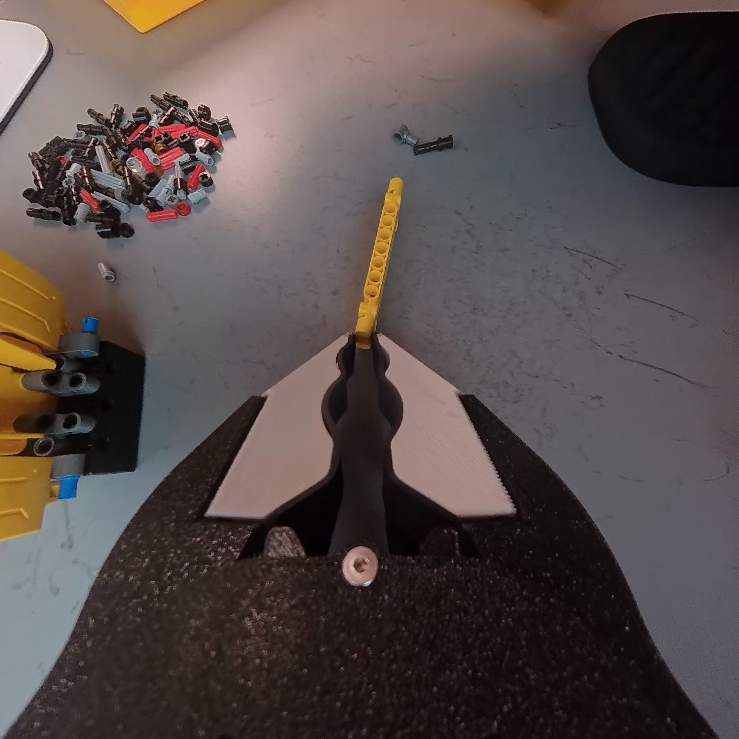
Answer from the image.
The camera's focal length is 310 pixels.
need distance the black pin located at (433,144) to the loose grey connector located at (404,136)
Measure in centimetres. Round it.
2 cm
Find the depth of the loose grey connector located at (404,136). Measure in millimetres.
194 mm
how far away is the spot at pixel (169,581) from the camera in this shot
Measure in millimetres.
53 mm
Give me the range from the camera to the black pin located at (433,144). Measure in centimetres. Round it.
19 cm
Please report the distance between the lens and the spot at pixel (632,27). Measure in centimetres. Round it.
20 cm
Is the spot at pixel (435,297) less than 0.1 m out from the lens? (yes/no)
no
